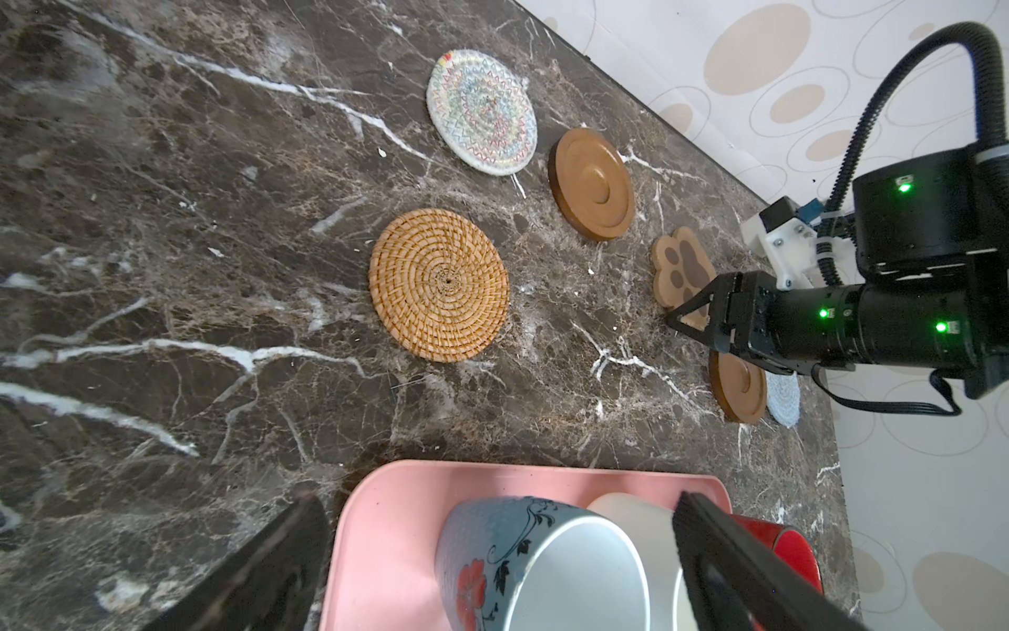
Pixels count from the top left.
Can you estimate how wide the tan rattan coaster seen at (436, 274) actually is? Use inches. Digits only.
=> 4.1
Can you estimate how far the tan rattan coaster seen at (436, 274) is from the blue cup seen at (506, 581)? Use inches. Digits only.
=> 6.9
Distance from camera: which is greater, the tan rattan coaster seen at (436, 274) or the blue cup?
=> tan rattan coaster
